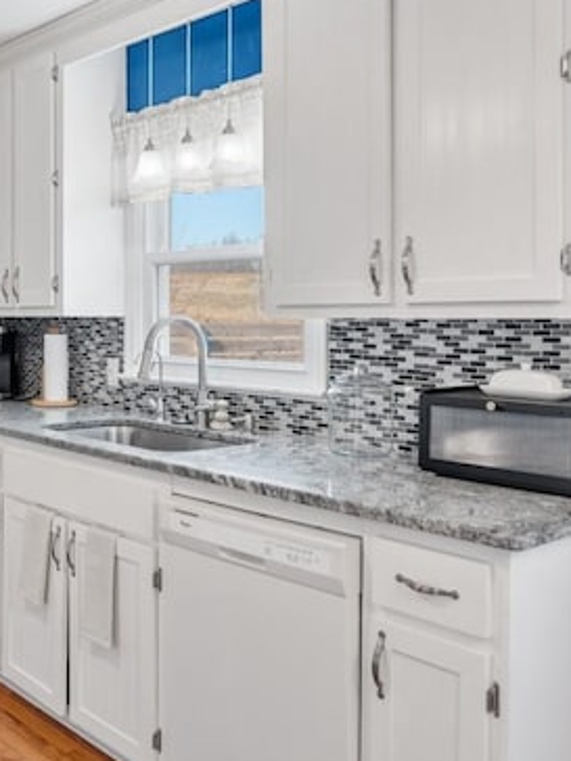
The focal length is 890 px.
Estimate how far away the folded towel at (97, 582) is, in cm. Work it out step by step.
Endpoints: (98, 531), (96, 644)
Physical span ≈ 32.5 cm
Span in the image = √((98 - 96)² + (644 - 531)²) = 113 px
Distance = focal length × physical span / span in the image = 890 × 32.5 / 113 = 256.0 cm
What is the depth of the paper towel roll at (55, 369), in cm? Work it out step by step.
Endpoints: (55, 332), (55, 405)
Physical span ≈ 29.8 cm
Span in the image = 405 - 332 = 73 px
Distance = focal length × physical span / span in the image = 890 × 29.8 / 73 = 363.3 cm
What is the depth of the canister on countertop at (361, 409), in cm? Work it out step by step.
Endpoints: (361, 363), (361, 455)
Physical span ≈ 26.7 cm
Span in the image = 455 - 363 = 92 px
Distance = focal length × physical span / span in the image = 890 × 26.7 / 92 = 258.3 cm
